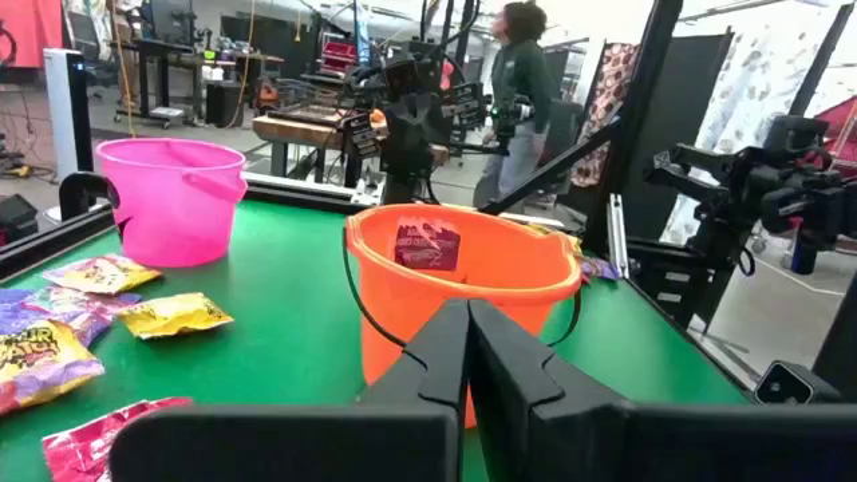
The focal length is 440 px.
Q1. gripper has to go left to reach the red packet at pixel (x=427, y=247)?
A1. Yes

Q2. How deep is the red packet at pixel (x=427, y=247) relative to the fingertips, in the gripper's pointing direction, in centimetres? A rough figure will do. Say it as you would aloud.
A2. Twenty-seven centimetres

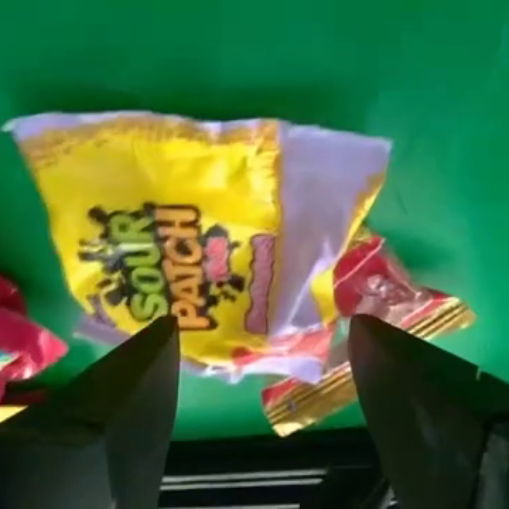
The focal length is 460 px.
Q3. gripper has to go left to reach the red wrapped packet at pixel (x=389, y=306)?
A3. No

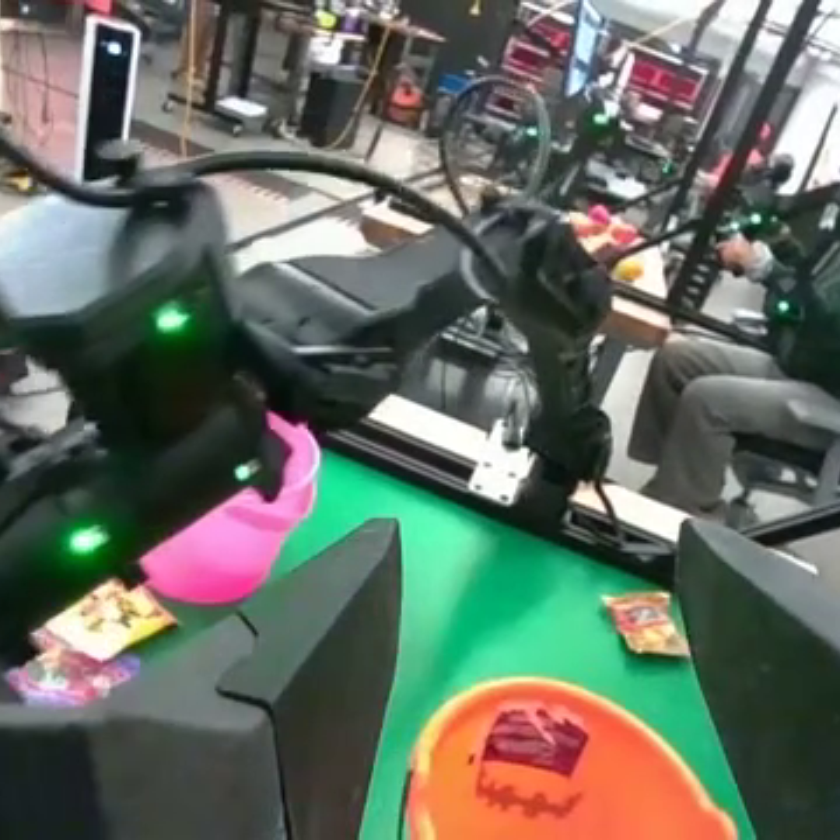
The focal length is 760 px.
Q4. gripper has to go left to reach the orange bucket at pixel (x=551, y=752)?
A4. No

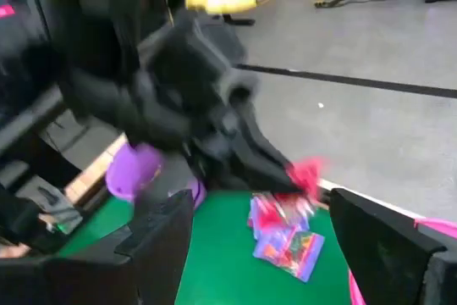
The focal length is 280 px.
Q5. gripper has to go left to reach the crinkled wrapper at pixel (x=308, y=176)?
A5. No

